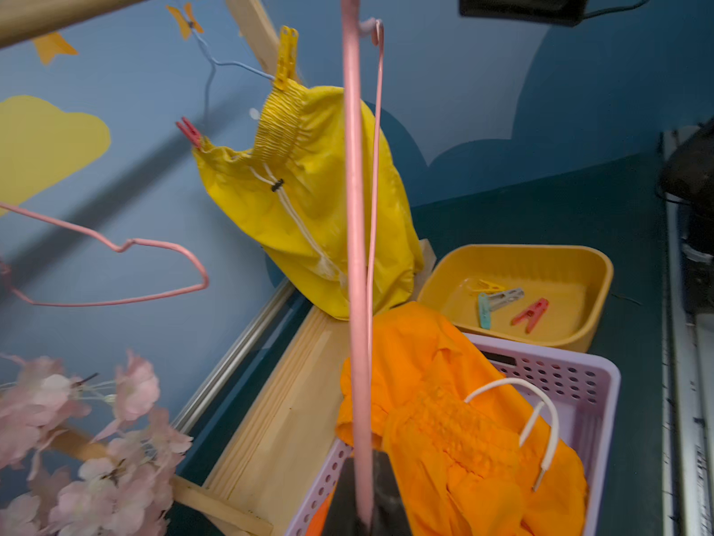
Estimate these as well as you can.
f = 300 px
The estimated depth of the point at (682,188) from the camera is 33.1 cm.
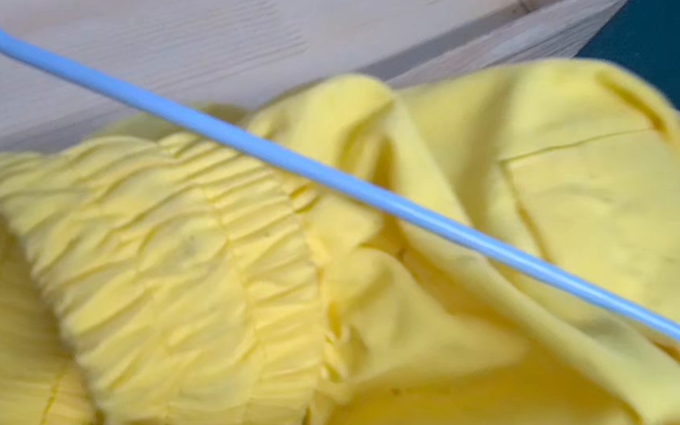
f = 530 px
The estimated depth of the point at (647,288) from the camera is 13.5 cm.
